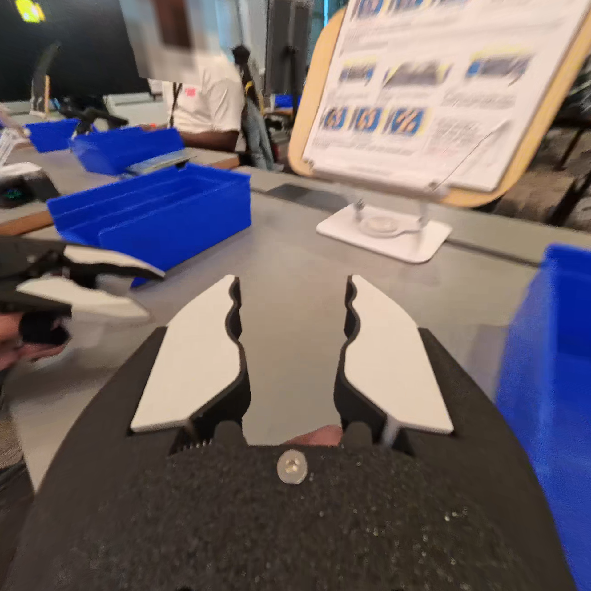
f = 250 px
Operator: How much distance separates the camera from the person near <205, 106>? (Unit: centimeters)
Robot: 115.1 centimeters
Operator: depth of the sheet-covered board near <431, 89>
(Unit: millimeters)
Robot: 312 millimeters
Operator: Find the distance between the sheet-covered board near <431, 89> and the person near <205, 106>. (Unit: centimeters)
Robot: 119.7 centimeters
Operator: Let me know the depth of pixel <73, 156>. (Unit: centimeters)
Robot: 108.8 centimeters
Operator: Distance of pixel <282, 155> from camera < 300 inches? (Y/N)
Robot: Y
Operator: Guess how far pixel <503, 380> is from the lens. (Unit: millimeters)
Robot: 227 millimeters
